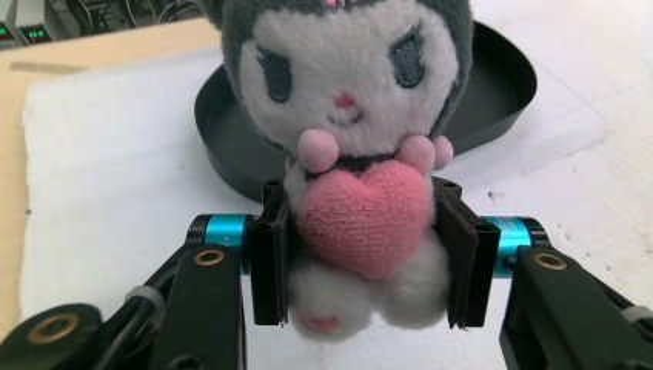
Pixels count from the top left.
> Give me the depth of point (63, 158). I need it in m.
The depth is 0.242 m.
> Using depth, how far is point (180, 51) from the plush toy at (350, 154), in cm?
Looks like 34.2 cm.
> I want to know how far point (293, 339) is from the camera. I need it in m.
0.189 m, roughly.
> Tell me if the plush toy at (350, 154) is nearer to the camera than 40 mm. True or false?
False.
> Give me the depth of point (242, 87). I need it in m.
Approximately 0.065 m.
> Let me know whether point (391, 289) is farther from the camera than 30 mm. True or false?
True.
